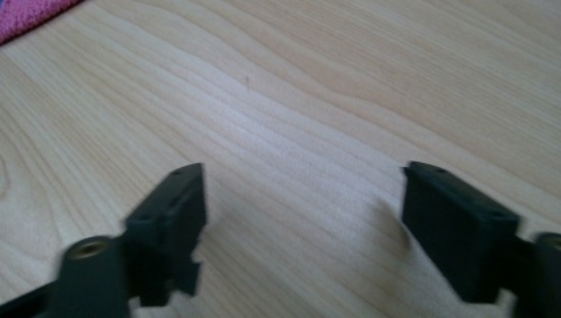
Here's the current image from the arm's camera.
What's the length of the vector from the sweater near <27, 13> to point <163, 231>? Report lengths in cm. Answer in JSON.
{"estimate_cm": 17}
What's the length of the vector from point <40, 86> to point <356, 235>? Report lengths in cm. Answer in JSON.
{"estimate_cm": 16}
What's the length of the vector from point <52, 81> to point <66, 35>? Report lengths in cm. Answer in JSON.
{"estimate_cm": 3}
